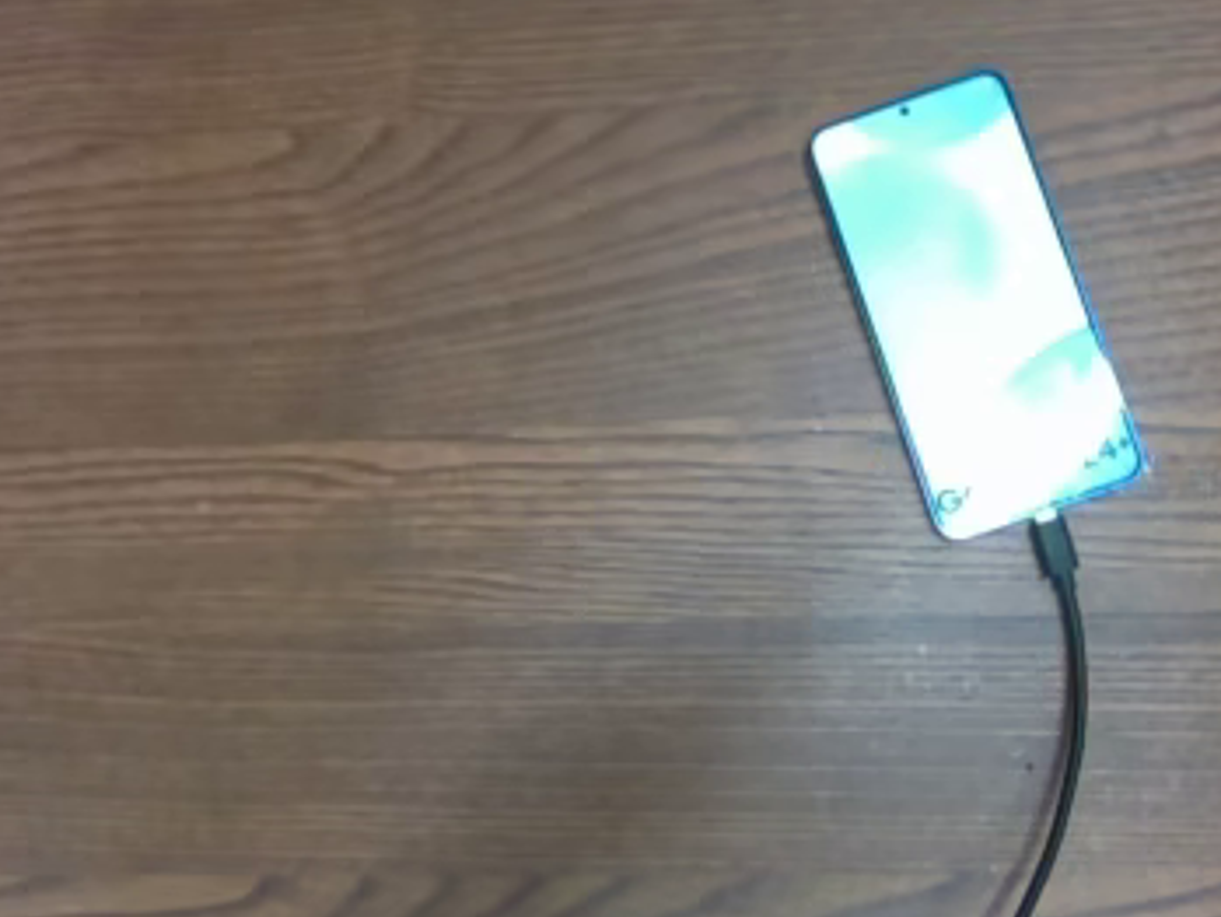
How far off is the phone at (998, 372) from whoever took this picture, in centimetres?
39.9 centimetres.
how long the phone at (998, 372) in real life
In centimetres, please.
15.5 centimetres.
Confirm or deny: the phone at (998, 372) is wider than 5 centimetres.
Yes.
